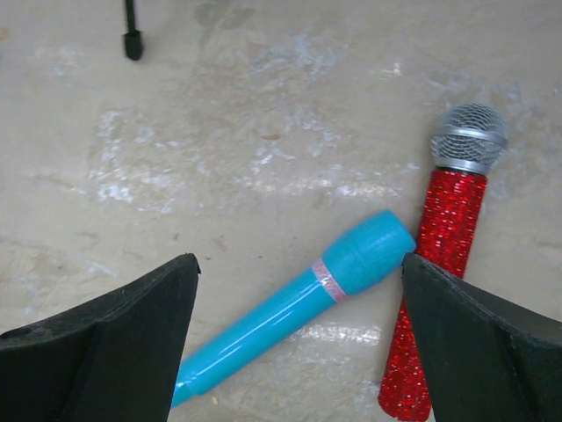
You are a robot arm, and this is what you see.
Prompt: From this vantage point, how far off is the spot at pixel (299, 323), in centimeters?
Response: 27.7 cm

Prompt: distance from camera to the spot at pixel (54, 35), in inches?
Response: 12.7 in

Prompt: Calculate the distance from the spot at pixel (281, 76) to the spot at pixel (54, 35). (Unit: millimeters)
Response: 191 mm

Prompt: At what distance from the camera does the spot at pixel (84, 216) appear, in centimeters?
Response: 32.4 cm

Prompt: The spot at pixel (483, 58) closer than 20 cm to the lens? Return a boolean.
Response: False

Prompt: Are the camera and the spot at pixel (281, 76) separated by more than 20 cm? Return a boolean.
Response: True

